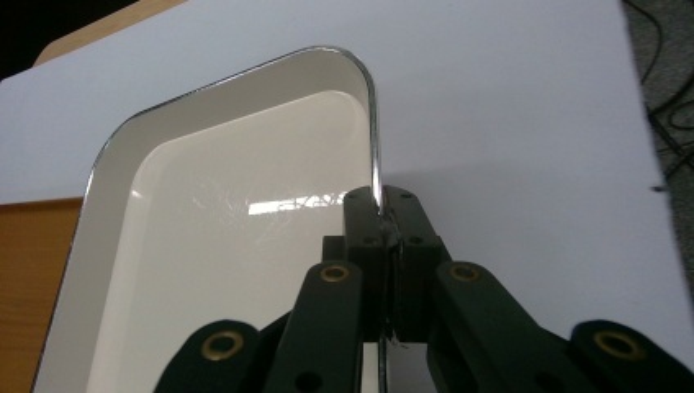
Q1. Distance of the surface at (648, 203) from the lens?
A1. Approx. 0.140 m

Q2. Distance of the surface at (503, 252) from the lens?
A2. Approx. 0.154 m

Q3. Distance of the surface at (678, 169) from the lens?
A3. Approx. 0.714 m

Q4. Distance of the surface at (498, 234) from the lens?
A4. Approx. 0.158 m

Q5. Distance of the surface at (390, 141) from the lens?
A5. Approx. 0.200 m

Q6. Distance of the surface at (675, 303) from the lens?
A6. Approx. 0.124 m

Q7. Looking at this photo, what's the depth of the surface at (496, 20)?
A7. Approx. 0.199 m

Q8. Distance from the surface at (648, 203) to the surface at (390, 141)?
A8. Approx. 0.117 m

